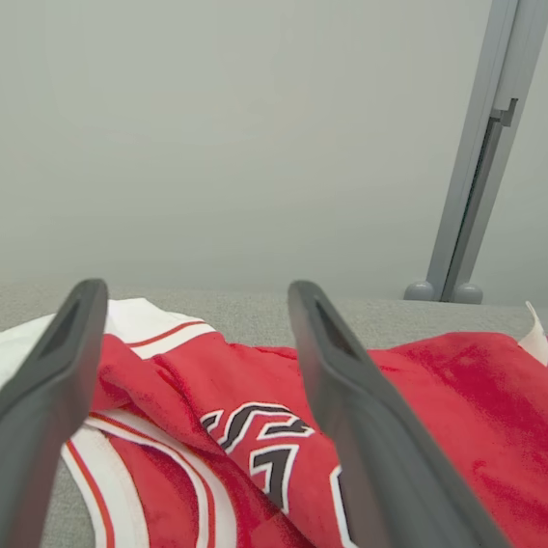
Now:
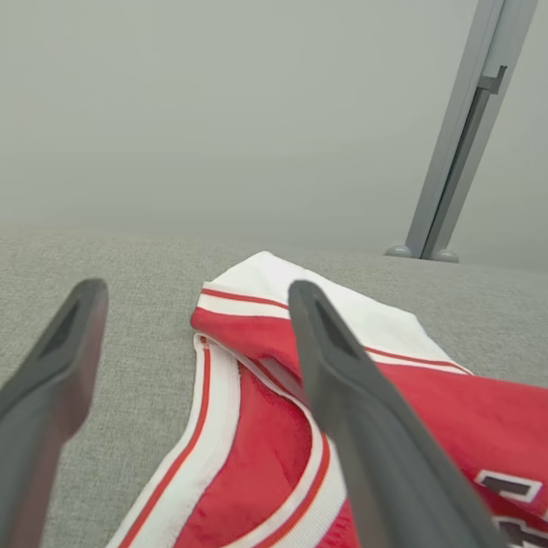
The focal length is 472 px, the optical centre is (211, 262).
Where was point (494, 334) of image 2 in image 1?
hidden
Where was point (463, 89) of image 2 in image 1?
[475, 123]
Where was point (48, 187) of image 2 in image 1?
[63, 239]
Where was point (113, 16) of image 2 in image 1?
[122, 72]
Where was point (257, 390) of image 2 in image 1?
hidden
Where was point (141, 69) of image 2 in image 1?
[151, 121]
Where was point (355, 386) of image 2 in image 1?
on the gripper
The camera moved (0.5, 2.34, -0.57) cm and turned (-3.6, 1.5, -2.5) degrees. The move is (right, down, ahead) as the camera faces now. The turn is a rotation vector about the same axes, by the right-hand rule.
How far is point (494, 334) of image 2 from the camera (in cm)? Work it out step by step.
Match in image 1: hidden, so can't triangulate
Estimated depth ≈ 30.8 cm
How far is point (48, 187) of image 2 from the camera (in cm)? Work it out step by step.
Match in image 1: (63, 239)
Lens distortion: small
Without the rotation = (63, 239) rotated by (3.6, -1.5, 2.5) degrees = (50, 202)
Parallax in y = 202 − 187 = 15 px
Pixels from centre = 202 − 262 = -60 px
Depth = (focal length × move down − pixels from centre × move ahead) ÷ parallax = (472 × 2.34 − (-60) × (-0.57)) ÷ 15 = (1104.48 − 34.2) ÷ 15 = 1070.28 ÷ 15 = 71.4 cm
